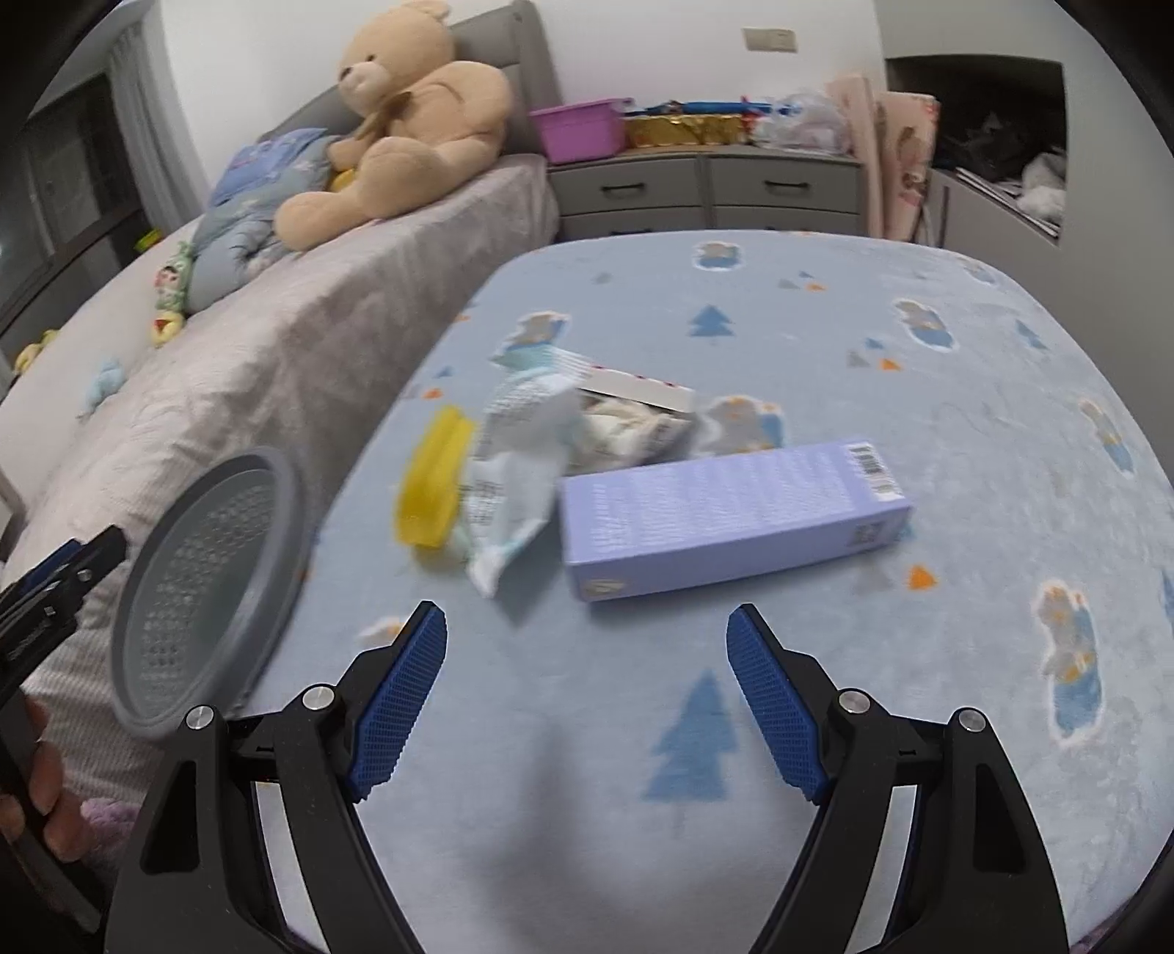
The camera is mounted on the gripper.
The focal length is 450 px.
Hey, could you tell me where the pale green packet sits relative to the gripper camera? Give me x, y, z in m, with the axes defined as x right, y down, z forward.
(-0.031, -0.006, 0.190)
